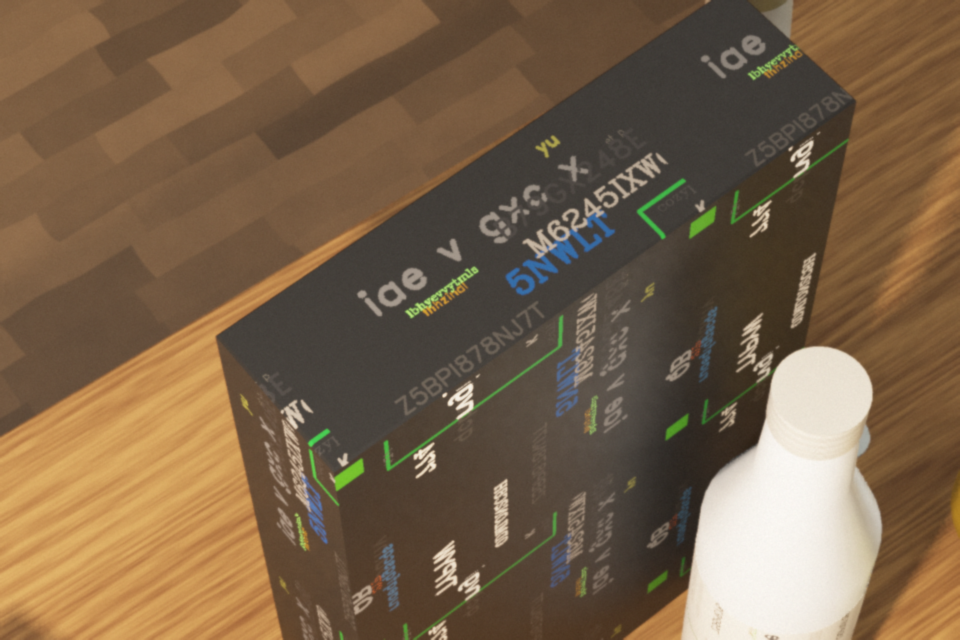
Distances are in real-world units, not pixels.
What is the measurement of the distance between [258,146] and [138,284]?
0.14 metres

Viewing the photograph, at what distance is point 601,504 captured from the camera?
0.79 meters

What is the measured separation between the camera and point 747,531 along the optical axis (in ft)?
2.52

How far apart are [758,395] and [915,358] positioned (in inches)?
7.16

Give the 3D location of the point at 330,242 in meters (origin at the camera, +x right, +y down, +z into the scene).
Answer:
(-0.063, -0.033, 1.014)

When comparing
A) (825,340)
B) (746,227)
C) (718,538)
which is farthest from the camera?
(825,340)

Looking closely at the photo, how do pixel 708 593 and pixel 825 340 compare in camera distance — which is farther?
pixel 825 340

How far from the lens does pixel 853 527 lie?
0.77 metres

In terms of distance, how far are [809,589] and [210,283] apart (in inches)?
38.85

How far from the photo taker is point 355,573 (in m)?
0.69

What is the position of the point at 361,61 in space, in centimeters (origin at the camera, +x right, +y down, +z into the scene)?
(-8.9, -19.5, 180.3)

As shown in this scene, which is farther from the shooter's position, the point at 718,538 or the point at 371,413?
the point at 718,538

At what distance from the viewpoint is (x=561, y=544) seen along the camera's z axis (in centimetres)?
79.5

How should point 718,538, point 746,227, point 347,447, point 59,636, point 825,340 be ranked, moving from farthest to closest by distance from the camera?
point 825,340 → point 59,636 → point 718,538 → point 746,227 → point 347,447

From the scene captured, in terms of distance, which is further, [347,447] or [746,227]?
[746,227]

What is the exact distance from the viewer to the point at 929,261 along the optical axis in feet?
3.30

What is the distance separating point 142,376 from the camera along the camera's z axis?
98.3 centimetres

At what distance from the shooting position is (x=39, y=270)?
1.72 m

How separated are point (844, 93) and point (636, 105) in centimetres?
6.0

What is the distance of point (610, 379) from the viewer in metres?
0.72

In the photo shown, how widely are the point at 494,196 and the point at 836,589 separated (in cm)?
19.5

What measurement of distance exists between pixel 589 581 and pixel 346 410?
22.5 centimetres

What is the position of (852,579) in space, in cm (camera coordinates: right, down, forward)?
(12.2, 8.5, 78.0)
